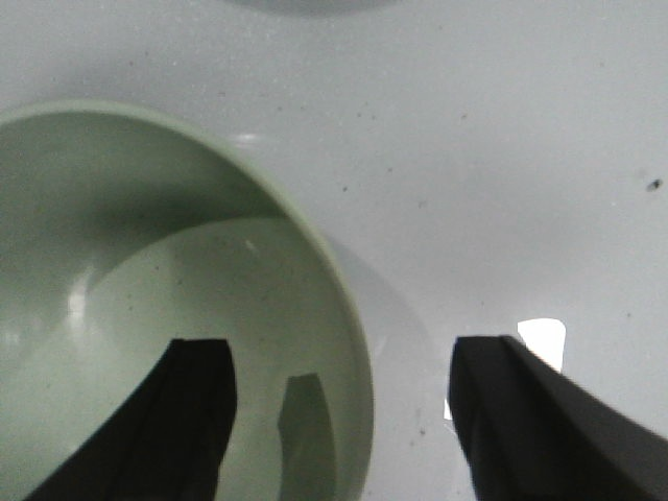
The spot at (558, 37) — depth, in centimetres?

about 15.5 cm

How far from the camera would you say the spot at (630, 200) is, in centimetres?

about 15.7 cm

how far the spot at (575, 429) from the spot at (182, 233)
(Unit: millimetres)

about 135 mm

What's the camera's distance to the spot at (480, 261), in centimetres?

about 16.5 cm

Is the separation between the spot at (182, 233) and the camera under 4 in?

no

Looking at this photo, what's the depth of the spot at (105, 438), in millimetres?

about 79 mm

